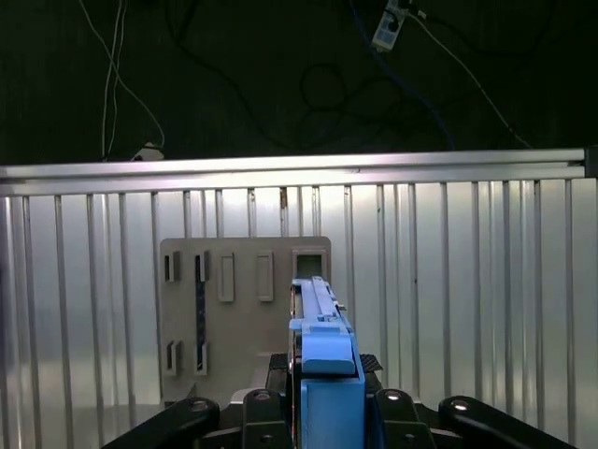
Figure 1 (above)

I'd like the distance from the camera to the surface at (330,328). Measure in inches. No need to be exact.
5
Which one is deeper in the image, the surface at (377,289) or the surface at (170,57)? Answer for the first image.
surface at (170,57)
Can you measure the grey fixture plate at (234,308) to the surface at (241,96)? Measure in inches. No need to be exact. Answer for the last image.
40
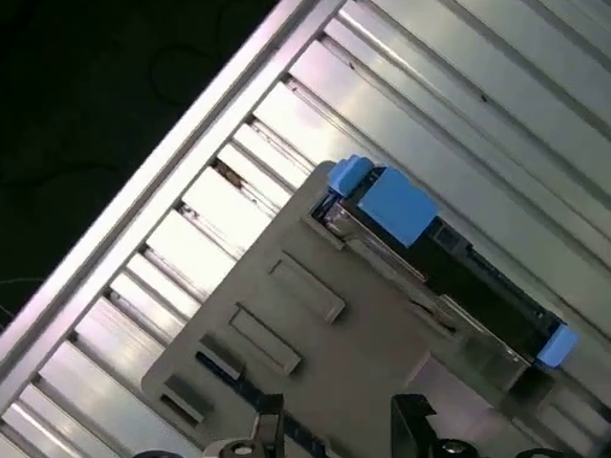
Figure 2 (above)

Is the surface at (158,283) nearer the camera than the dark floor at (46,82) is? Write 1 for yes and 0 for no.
1
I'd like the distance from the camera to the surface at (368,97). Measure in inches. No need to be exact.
14
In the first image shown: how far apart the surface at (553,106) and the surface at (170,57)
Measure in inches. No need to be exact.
54
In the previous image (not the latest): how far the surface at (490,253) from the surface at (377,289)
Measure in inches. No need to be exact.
6
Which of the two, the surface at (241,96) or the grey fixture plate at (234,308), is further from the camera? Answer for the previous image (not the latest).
surface at (241,96)
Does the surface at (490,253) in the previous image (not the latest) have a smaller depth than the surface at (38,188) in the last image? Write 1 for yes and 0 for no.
1
